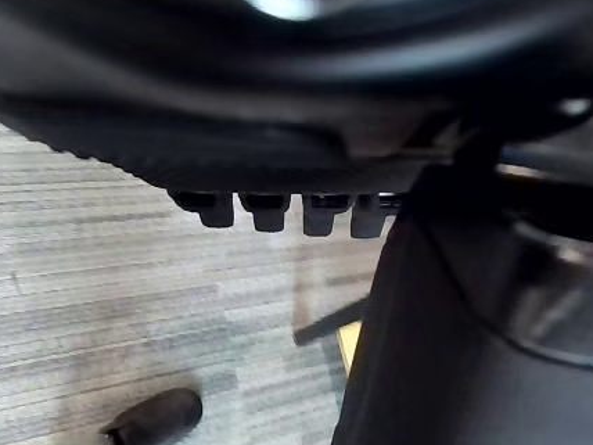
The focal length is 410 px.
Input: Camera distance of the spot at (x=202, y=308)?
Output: 0.561m
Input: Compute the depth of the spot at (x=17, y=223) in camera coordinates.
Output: 0.525m
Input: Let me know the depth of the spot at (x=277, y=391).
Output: 0.555m
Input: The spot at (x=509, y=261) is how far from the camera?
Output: 0.041m
